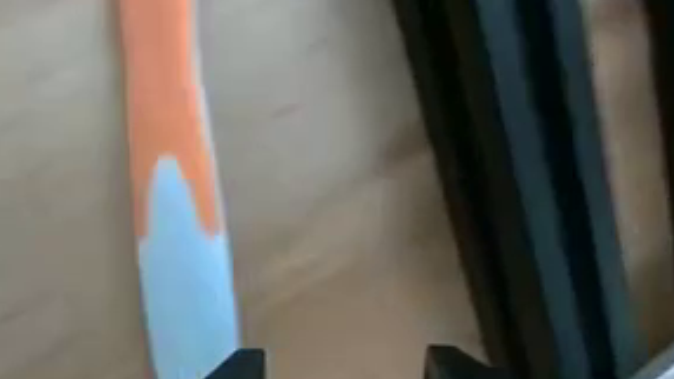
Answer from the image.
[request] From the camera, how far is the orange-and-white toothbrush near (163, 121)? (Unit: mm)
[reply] 113 mm
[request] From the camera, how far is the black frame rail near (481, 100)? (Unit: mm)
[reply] 123 mm
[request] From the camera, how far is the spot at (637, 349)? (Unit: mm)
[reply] 149 mm
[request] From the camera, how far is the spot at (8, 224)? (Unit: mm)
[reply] 105 mm
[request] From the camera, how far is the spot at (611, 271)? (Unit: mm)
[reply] 140 mm
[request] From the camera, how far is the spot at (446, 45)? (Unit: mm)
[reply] 126 mm
